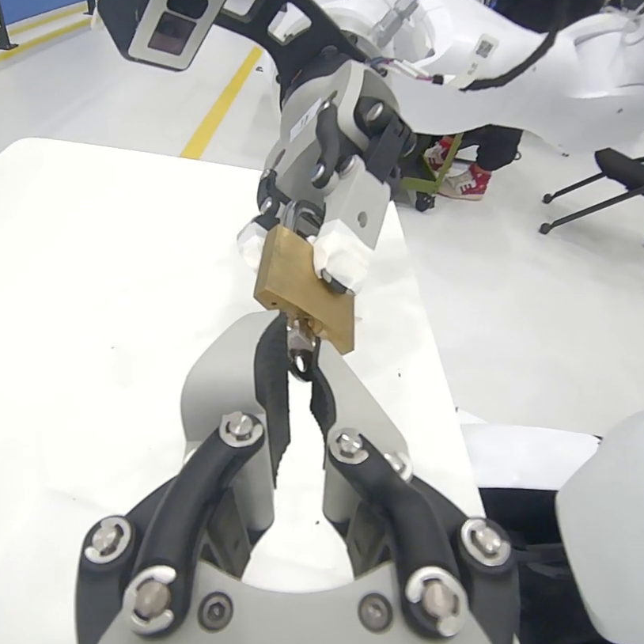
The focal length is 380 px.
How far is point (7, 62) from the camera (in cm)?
219.6
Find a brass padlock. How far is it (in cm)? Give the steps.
Position in the image: (289, 286)
Opposite edges: (261, 258), (353, 315)
Size in the image = sqrt((353 - 261)^2 + (315 - 258)^2) = 108 px
True size: about 4.1 cm
Depth = focal length * true size / size in the image = 380 * 4.1 / 108 = 14.4 cm
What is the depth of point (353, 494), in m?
0.08
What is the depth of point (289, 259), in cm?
13.7
